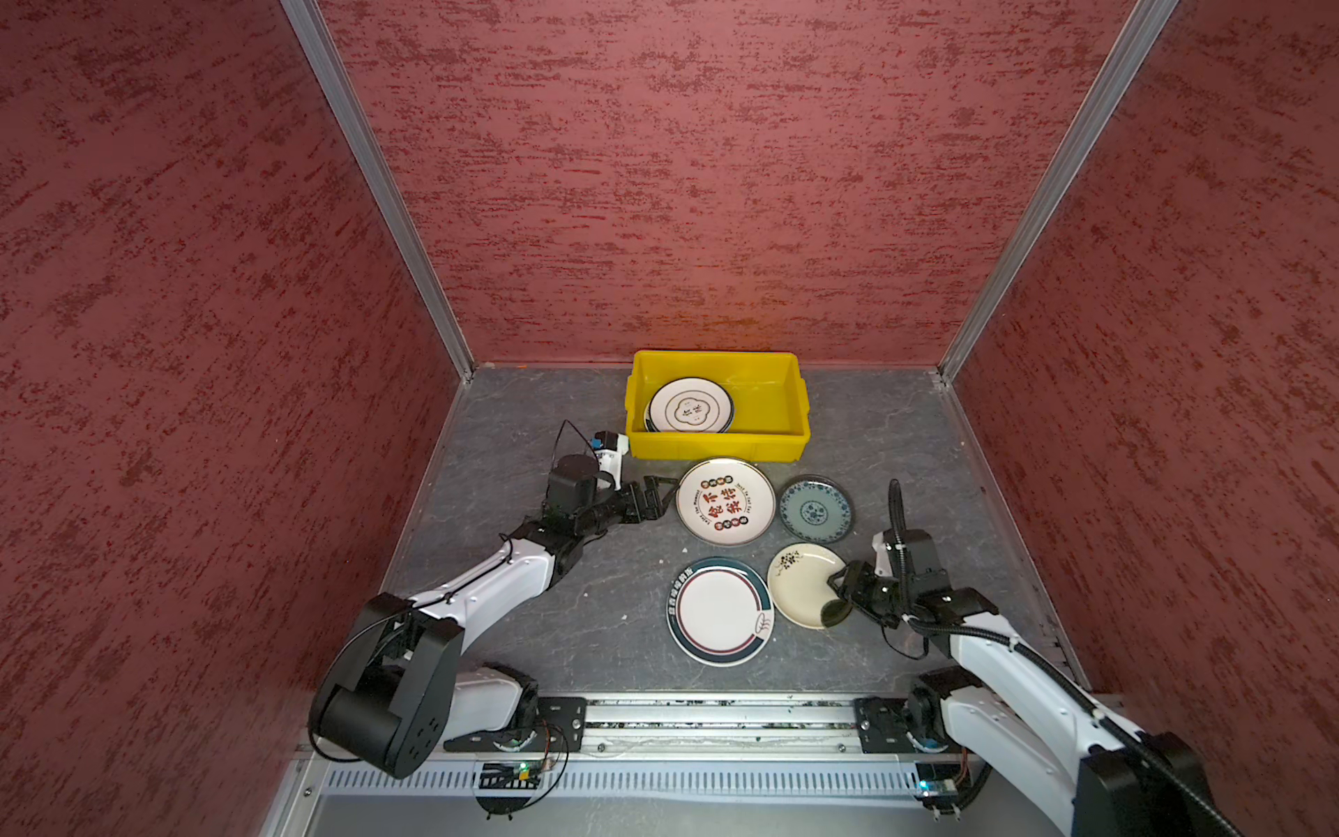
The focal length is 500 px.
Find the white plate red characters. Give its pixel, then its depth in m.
(722, 501), 1.004 m
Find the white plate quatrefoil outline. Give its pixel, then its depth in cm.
(678, 405), 112.0 cm
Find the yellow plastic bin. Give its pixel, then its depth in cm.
(770, 421), 113.8 cm
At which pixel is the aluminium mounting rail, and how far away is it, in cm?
(618, 765), 72.3 cm
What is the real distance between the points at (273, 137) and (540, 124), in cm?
37.2
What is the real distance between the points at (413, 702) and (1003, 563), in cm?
97.2
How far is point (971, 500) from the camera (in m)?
1.022
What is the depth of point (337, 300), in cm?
82.1
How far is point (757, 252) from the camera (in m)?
1.031
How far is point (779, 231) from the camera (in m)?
0.995
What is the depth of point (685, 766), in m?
0.729
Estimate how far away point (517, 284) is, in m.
1.106
